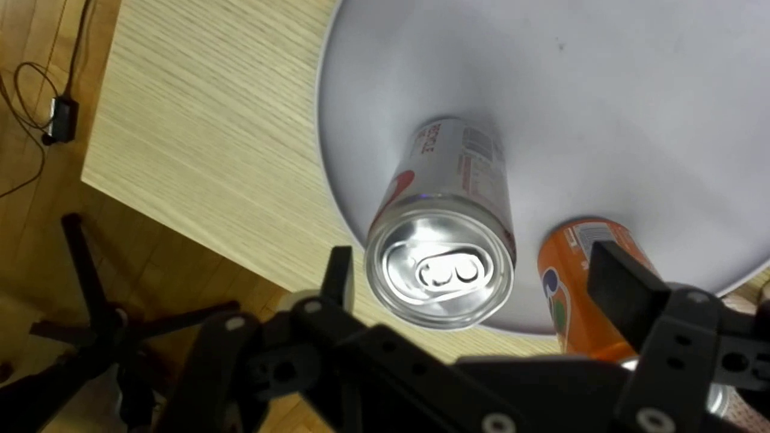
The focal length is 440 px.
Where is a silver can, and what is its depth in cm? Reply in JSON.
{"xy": [440, 259], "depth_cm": 15.6}
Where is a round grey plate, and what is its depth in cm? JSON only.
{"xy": [616, 86], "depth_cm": 21.8}
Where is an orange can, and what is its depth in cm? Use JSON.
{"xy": [589, 335], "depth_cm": 18.8}
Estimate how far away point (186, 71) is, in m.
0.25
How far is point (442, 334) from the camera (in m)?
0.31
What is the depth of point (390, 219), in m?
0.16
